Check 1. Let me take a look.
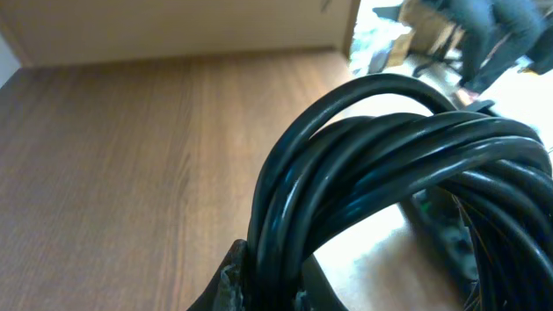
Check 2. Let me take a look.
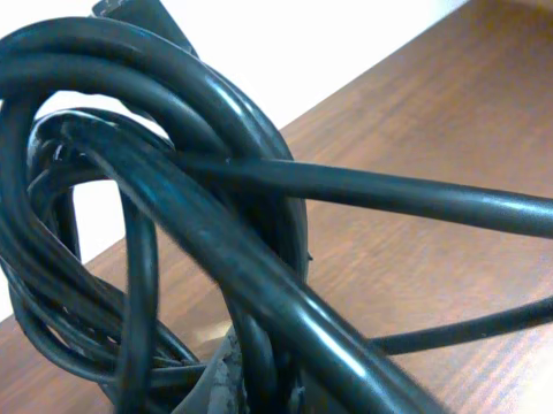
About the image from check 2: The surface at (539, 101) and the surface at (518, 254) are twenty-nine centimetres apart.
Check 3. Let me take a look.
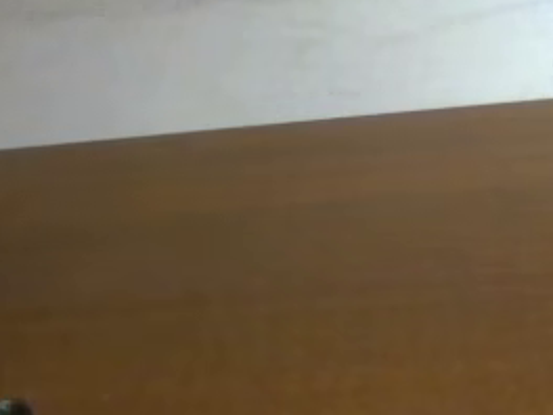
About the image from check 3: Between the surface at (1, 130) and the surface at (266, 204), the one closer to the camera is the surface at (266, 204).
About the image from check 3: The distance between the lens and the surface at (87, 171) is sixty-two centimetres.
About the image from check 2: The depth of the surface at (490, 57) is sixty-four centimetres.
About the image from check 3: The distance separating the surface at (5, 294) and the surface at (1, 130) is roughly twenty-seven centimetres.
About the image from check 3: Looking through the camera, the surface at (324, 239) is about forty-six centimetres away.
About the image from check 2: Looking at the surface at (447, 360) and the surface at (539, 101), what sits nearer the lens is the surface at (447, 360).
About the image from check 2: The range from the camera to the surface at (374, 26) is sixty centimetres.
